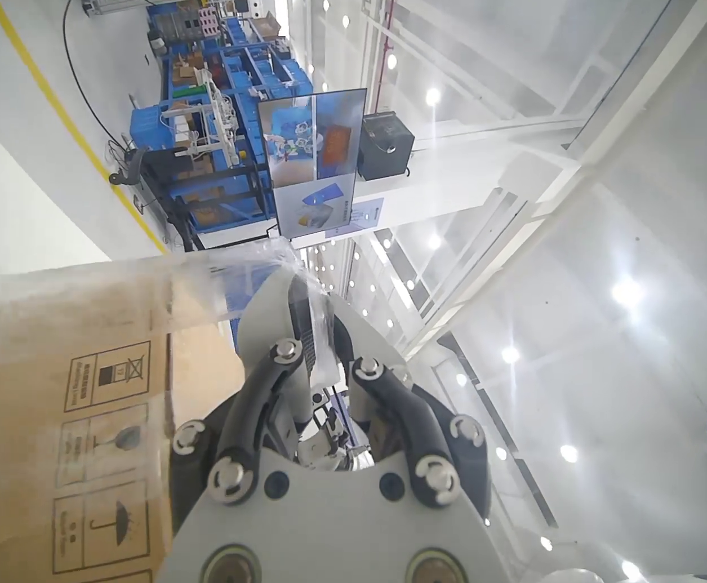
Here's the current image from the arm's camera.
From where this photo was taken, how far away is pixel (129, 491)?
0.114 metres
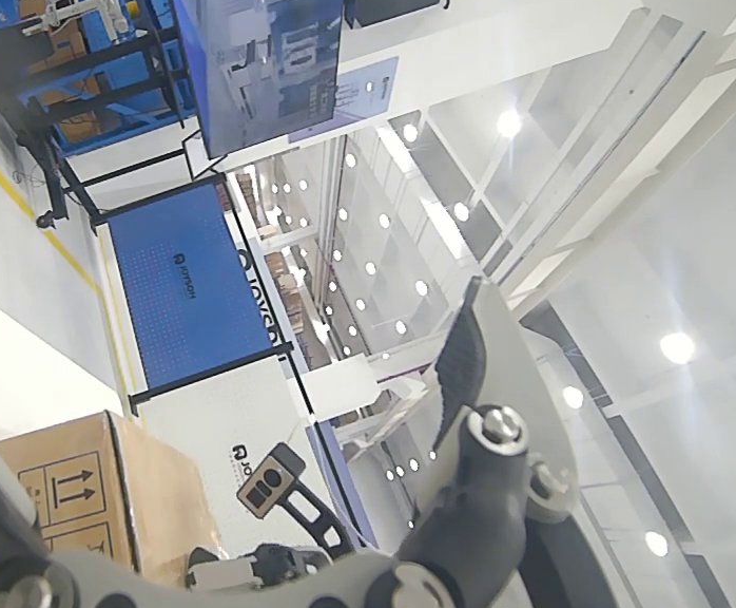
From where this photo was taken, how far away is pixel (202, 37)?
2.079 metres
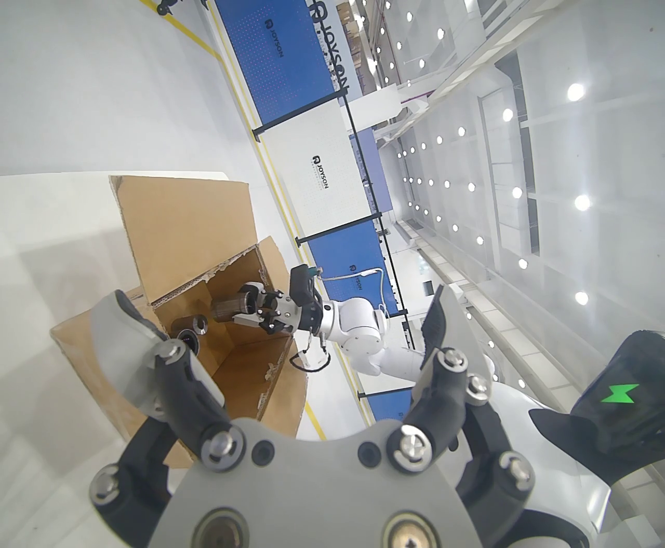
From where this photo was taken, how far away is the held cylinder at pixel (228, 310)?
0.463 metres
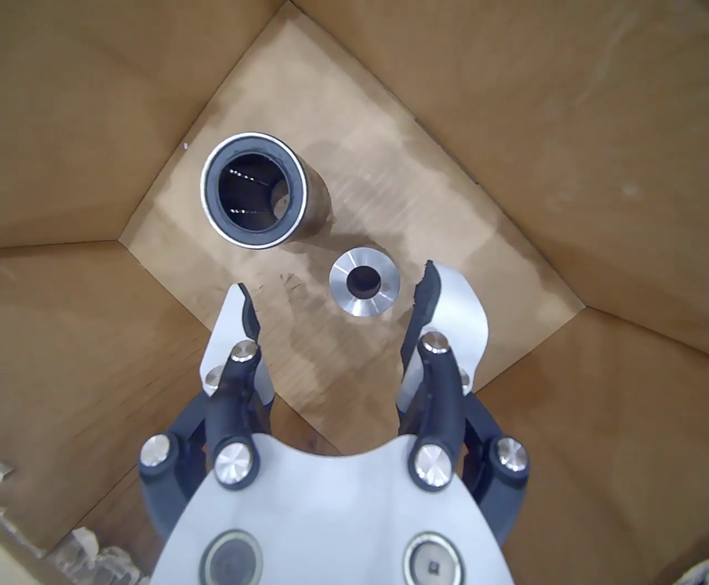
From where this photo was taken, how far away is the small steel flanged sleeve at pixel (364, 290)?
0.150 metres
